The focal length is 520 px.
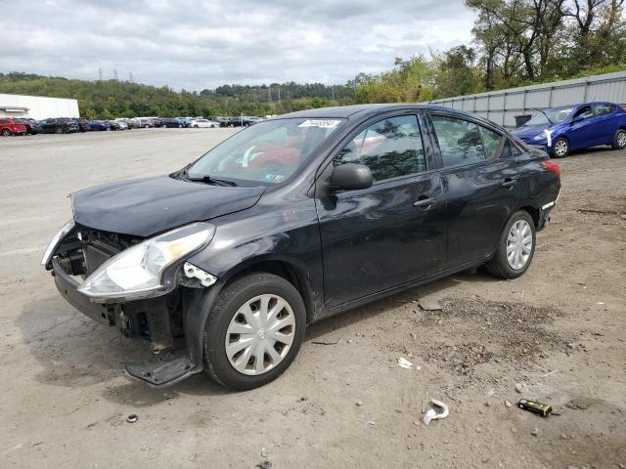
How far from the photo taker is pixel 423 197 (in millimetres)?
4117

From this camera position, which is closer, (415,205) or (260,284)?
(260,284)

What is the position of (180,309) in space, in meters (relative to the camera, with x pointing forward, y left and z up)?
(3.16, 0.80, -0.45)

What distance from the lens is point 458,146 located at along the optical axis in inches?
181

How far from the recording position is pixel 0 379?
353 centimetres

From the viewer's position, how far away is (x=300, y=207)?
11.4 ft

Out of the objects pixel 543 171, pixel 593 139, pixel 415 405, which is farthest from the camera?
pixel 593 139

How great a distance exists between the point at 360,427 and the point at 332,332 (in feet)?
4.24

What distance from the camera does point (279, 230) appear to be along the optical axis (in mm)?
3299

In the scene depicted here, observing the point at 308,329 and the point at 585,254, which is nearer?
the point at 308,329

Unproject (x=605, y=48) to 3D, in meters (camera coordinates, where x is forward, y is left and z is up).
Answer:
(35.88, -20.04, 12.75)

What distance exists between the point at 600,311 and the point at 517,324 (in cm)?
79

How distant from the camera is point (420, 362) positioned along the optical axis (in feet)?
11.9

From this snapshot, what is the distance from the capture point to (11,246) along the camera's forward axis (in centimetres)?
694

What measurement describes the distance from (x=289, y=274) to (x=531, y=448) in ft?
5.69

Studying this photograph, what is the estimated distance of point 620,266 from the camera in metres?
5.44

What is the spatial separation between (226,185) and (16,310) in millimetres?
2503

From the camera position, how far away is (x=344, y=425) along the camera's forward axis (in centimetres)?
293

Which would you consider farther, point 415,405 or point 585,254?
point 585,254

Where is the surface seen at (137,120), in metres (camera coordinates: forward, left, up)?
(74.75, 25.03, 16.24)

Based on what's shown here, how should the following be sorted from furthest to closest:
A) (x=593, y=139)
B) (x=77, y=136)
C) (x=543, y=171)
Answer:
(x=77, y=136)
(x=593, y=139)
(x=543, y=171)

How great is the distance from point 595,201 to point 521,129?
7.50m

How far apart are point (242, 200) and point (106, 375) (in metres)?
1.52
